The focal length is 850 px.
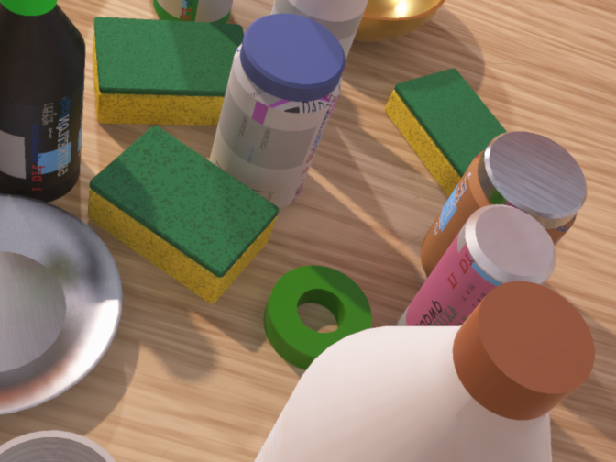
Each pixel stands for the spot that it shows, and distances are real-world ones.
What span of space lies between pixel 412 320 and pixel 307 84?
6.14 inches

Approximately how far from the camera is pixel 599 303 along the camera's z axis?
0.622 metres

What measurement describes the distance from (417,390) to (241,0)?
1.814ft

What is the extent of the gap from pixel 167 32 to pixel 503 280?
0.319 meters

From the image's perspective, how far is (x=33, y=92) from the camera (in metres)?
0.469

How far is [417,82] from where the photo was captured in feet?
2.179

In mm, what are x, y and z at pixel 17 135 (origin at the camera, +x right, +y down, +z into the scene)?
(-170, -56, 497)

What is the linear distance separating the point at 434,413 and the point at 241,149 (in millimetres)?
348

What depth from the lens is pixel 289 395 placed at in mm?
520

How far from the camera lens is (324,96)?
1.674 feet

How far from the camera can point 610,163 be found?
0.712m

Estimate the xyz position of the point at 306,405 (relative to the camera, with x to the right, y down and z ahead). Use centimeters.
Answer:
(0.0, 5.2, 25.5)

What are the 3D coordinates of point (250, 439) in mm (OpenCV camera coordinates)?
(-34, 122, 499)

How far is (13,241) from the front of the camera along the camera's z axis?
0.526 meters

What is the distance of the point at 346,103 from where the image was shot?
26.62 inches

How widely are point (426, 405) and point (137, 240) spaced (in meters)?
0.351

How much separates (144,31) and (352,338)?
0.405m

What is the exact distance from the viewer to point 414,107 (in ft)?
2.122
